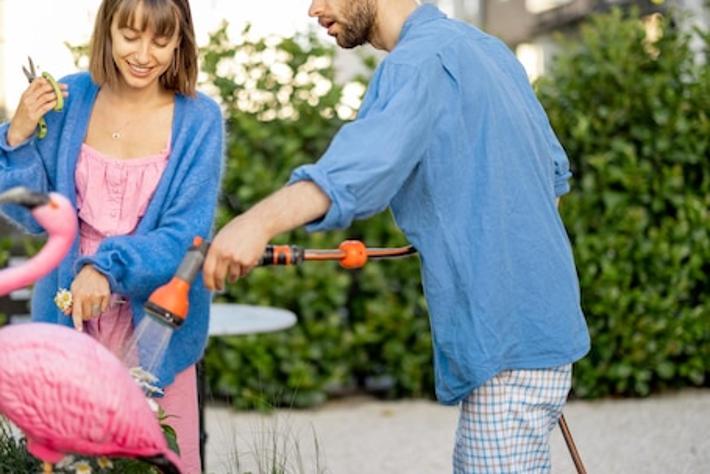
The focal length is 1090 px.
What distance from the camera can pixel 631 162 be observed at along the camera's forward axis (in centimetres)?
567

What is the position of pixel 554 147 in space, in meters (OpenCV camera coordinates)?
(0.49, -0.22, 2.69)

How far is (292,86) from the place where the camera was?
587 centimetres

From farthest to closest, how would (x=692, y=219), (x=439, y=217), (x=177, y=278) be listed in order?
(x=692, y=219) > (x=439, y=217) > (x=177, y=278)

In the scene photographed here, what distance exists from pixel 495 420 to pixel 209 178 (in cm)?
85

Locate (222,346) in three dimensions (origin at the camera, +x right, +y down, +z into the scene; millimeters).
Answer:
(-695, 576, 5729)

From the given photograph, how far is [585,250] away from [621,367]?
2.13 feet

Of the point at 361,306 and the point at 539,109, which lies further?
the point at 361,306

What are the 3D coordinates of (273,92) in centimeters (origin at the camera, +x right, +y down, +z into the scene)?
(-43, -77, 584)

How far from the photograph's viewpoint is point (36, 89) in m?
2.39

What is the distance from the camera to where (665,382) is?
19.6 feet

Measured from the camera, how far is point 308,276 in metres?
5.72

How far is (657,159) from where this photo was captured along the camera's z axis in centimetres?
574

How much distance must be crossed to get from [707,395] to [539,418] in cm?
390

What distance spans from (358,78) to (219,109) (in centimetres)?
316

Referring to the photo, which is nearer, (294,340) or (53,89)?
(53,89)

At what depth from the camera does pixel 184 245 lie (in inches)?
95.9

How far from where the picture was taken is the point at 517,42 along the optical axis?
1993cm

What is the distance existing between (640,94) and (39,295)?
158 inches

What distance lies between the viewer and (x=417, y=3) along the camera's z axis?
238cm

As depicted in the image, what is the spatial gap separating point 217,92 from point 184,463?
343 cm

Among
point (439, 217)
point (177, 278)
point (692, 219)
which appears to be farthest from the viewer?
point (692, 219)

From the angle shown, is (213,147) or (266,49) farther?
(266,49)
